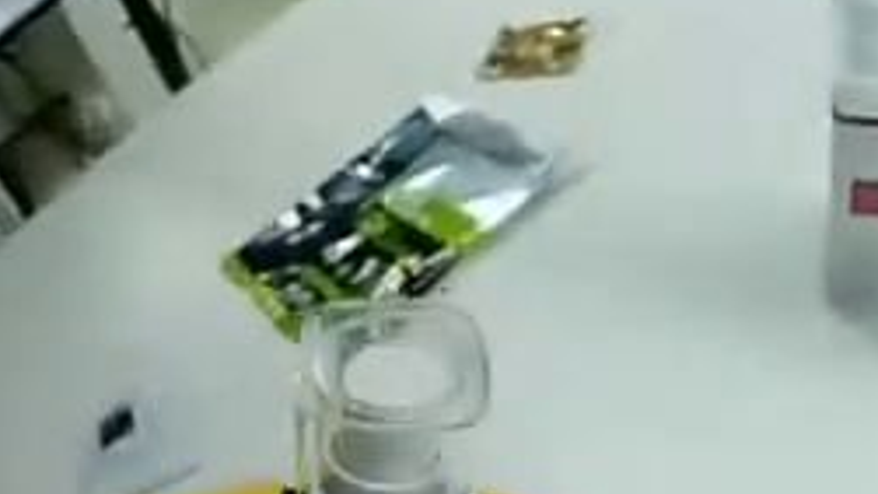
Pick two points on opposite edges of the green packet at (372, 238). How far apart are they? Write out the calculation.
True size: about 15.5 cm
Opposite edges: (269, 320), (512, 129)
Size in the image = sqrt((512 - 269)^2 + (320 - 129)^2) = 309 px
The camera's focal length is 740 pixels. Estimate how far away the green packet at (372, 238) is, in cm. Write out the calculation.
Depth = focal length * true size / size in the image = 740 * 15.5 / 309 = 37.1 cm
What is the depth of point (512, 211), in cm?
32.9
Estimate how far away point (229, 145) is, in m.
0.49
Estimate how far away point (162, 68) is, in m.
0.87
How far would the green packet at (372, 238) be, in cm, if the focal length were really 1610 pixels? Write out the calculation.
Depth = focal length * true size / size in the image = 1610 * 15.5 / 309 = 80.8 cm
